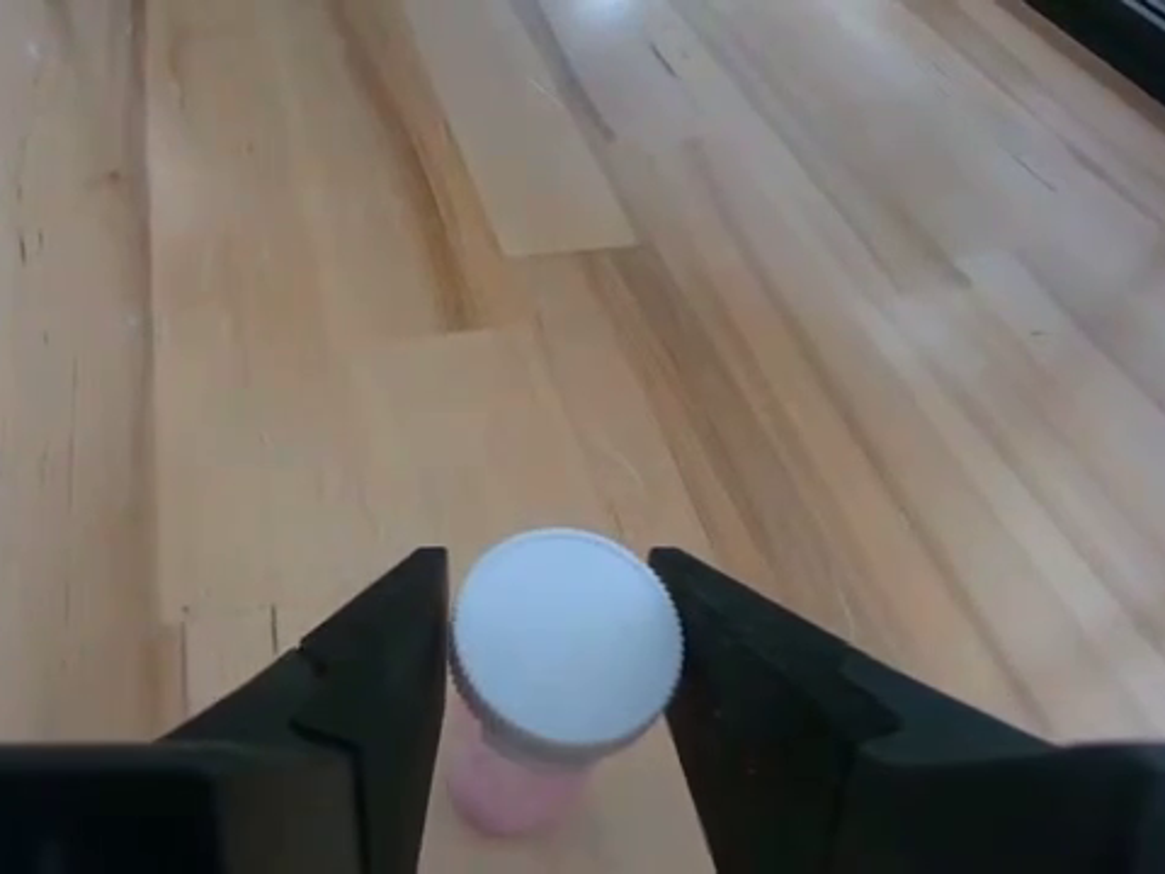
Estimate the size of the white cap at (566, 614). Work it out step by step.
Actual size ≈ 2.6 cm
Edge pixels: (566, 530), (566, 763)
Size in pixels = 763 - 530 = 233 px
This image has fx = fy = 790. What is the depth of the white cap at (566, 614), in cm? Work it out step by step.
Depth = focal length * actual size / size in pixels = 790 * 2.6 / 233 = 8.8 cm
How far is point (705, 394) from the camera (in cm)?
19.5
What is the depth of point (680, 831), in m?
0.14
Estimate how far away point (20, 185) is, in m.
0.22
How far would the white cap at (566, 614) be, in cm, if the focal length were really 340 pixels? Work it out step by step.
Depth = focal length * actual size / size in pixels = 340 * 2.6 / 233 = 3.8 cm
